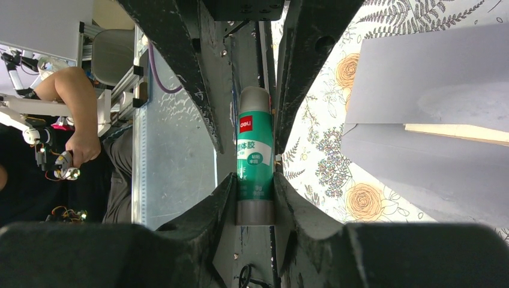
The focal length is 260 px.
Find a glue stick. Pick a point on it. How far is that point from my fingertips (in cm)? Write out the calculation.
Where the fingertips would meet: pixel (255, 178), depth ≈ 14.9 cm
Glue stick: pixel (255, 139), depth ≈ 13.8 cm
Forward = object depth − fingertip depth = 13.8 − 14.9 = -1.1 cm
Right of the fingertips ≈ 0.0 cm
Down from the fingertips ≈ -2.2 cm
Total distance = √(forward² + right² + down²) = √((-1.1)² + 0.0² + (-2.2)²) = 2.5 cm
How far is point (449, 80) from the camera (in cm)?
22.6
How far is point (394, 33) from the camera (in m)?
0.263
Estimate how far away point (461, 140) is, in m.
0.217
